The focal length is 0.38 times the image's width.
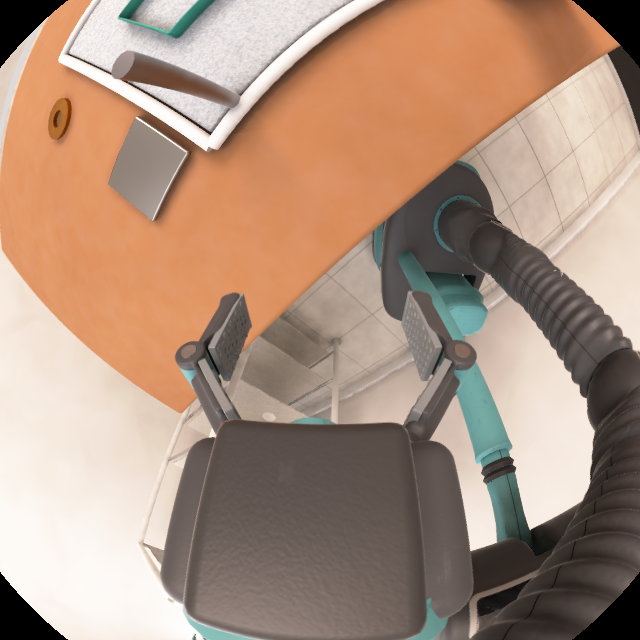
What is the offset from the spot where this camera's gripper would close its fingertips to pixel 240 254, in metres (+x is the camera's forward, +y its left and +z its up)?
(0.134, 0.096, 0.072)

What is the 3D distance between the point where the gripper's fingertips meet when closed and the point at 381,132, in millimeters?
188

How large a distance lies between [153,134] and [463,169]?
0.688 m

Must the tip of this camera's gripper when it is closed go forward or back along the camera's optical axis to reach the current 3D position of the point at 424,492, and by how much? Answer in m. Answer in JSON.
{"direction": "back", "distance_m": 0.095}

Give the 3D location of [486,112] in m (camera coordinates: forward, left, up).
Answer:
(0.145, -0.172, 0.214)

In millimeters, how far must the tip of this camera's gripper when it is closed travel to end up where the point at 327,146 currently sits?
171

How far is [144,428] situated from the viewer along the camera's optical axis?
3.566 feet

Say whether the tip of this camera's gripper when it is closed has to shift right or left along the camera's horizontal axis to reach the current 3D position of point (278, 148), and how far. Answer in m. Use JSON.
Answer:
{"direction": "left", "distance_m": 0.044}

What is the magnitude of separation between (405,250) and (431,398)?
0.656m

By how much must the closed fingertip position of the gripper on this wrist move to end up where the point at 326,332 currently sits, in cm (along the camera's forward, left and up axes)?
(120.2, -3.2, -7.3)

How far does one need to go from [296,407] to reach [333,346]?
0.724 meters

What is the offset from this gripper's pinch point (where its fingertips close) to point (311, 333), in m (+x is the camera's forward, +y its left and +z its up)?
(1.214, 0.050, -0.079)

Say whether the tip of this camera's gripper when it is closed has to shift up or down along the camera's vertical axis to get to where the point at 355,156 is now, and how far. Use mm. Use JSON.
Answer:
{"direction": "up", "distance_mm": 153}

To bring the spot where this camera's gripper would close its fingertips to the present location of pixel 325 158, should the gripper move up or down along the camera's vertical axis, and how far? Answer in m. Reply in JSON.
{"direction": "up", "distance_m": 0.151}

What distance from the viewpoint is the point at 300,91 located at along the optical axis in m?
0.160

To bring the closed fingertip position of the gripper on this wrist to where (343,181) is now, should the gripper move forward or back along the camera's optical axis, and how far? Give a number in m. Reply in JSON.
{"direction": "forward", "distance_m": 0.079}

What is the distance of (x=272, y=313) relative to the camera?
32.0 cm

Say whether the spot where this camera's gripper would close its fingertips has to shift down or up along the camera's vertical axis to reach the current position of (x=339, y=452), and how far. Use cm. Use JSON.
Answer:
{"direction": "down", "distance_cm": 2.4}

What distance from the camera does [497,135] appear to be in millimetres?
635

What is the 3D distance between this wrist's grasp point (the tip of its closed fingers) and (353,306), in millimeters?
1103
